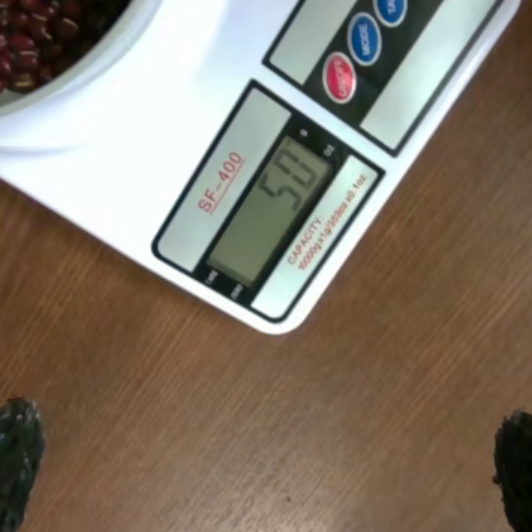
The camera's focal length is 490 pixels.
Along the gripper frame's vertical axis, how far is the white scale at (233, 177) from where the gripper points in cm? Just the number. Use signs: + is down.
-2.5
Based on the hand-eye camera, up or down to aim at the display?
up
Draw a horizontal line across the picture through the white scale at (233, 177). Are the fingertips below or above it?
Below.
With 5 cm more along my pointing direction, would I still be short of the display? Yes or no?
Yes.
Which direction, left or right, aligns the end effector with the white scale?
left
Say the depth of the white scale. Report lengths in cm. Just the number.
16.6
